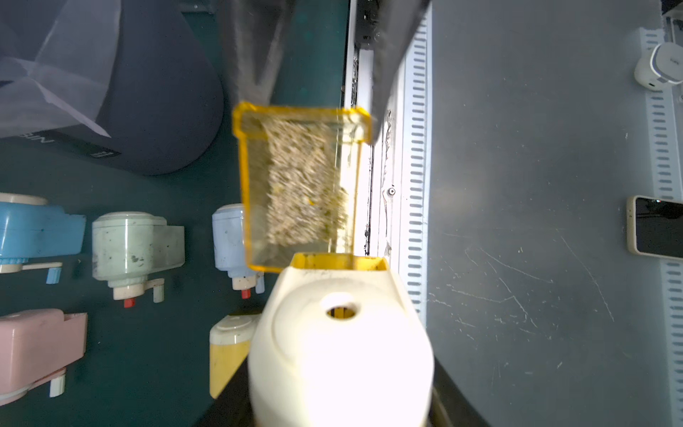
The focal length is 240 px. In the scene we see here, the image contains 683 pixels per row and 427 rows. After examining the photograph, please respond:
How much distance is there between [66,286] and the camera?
0.314 m

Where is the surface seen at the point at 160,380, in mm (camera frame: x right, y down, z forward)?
(-224, 207, 303)

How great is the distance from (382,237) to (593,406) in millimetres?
341

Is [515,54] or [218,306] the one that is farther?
[515,54]

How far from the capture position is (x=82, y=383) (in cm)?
30.1

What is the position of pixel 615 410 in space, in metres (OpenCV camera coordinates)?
(0.364, 0.249, 0.312)

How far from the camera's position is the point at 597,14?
376 mm

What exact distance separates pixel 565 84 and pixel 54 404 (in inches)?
31.76

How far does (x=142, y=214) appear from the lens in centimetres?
25.7

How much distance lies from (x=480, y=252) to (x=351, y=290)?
32.3cm

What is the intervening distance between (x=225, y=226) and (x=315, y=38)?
0.296 metres

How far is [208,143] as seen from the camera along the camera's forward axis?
332 millimetres

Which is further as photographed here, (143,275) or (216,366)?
(143,275)

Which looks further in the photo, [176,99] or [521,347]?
[521,347]

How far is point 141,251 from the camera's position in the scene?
24.9 centimetres

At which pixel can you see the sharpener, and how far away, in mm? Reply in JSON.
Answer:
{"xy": [340, 351], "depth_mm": 57}

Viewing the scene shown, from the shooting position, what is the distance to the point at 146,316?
0.312m

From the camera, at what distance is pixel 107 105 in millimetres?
183
